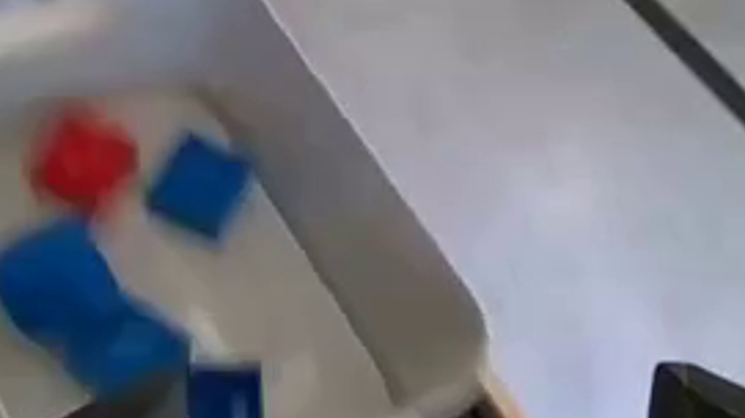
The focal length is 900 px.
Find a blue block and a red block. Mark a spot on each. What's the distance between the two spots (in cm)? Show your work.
Blue block: pixel (196, 193), depth: about 34.1 cm
Red block: pixel (86, 152), depth: about 33.8 cm
Gap across the image: about 4.4 cm
Depth gap = 34.1 - 33.8 = 0.3 cm
Straight-line distance = sqrt(gap across the image^2 + depth gap^2) = sqrt(4.4^2 + 0.3^2) = 4.4 cm
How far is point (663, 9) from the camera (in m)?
1.697
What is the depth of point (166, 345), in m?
0.308
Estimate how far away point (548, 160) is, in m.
1.467
